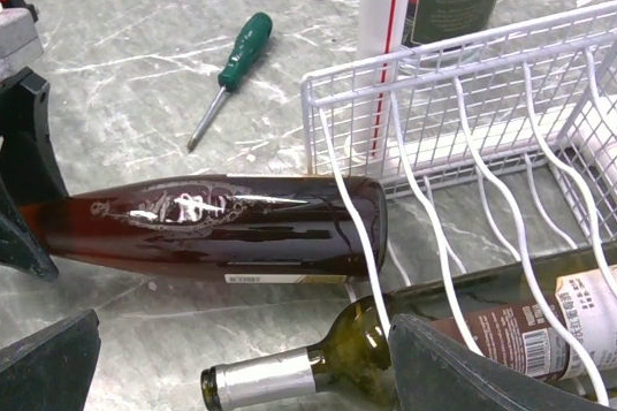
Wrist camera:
The distance separating the bottle at [235, 228] from the fingertips is 7 inches.
Counting only the direction the gripper points, the green-handled screwdriver is ahead of the jaw tips by 15 inches.
